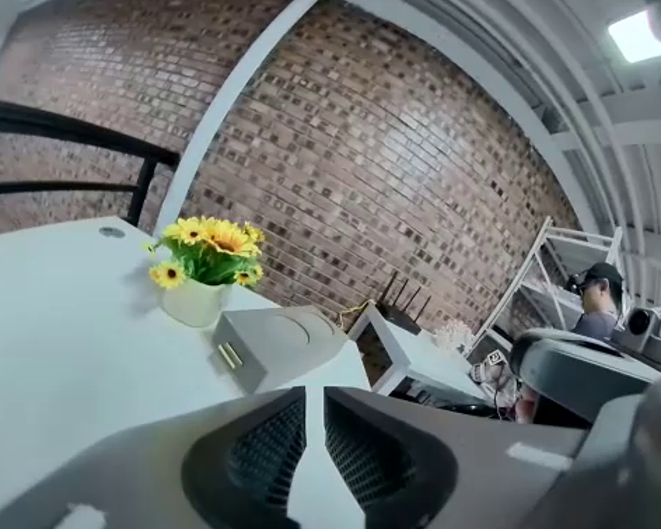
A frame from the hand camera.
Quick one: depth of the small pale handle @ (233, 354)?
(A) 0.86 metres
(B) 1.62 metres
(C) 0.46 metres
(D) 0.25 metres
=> D
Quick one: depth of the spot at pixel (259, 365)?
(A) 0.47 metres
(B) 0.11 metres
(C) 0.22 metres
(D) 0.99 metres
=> C
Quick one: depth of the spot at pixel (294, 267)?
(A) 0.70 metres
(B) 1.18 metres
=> B
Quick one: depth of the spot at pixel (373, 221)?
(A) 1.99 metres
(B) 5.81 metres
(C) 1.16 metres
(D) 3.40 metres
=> C
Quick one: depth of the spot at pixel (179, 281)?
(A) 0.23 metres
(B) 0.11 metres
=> A
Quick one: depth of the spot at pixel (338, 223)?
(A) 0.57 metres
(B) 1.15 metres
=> B
